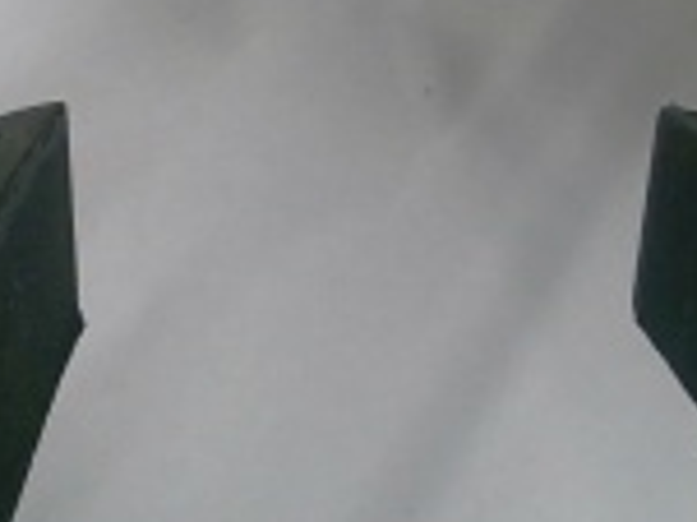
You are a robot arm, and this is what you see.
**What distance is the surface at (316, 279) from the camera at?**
8.0 inches

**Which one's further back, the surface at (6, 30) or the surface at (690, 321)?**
the surface at (6, 30)

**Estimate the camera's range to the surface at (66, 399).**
6.6 inches

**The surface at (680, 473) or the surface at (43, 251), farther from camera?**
the surface at (680, 473)

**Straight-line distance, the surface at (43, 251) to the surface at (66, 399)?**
3.2 inches

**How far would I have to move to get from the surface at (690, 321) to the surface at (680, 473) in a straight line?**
5.4 inches

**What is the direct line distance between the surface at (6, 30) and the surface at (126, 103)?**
1.1 inches

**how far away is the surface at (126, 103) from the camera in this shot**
7.6 inches

